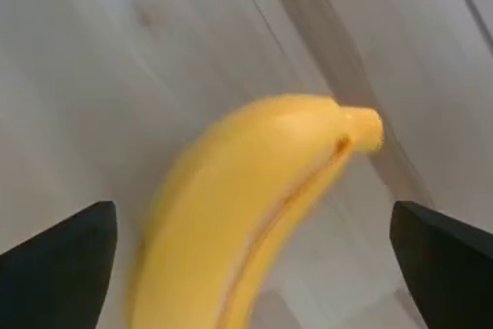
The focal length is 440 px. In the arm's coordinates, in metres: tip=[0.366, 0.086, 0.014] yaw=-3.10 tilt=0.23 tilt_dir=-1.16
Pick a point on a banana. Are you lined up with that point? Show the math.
Banana: at (235, 247)
Spot straight below the gripper: (268, 220)
Gap right in the image ≈ -0.008 m
Gap up in the image ≈ -0.005 m
Image right, in the arm's axes = (cos(yaw), sin(yaw)) = (cos(-3.10), sin(-3.10)) = (-0.999, -0.042)
Image up, in the arm's axes = (-sin(yaw), cos(yaw)) = (0.042, -0.999)
Move = gap right × image right + gap up × image up = -0.008 × (-0.999, -0.042) + (-0.005) × (0.042, -0.999) = (0.008, 0.005) m
Target = tip + move = (0.366, 0.086) + (0.008, 0.005) = (0.374, 0.091) m
Length of the move = √(0.008² + 0.005²) = 0.009 m
Lined up (within 0.02 m)? 0.009 < 0.02, so yes
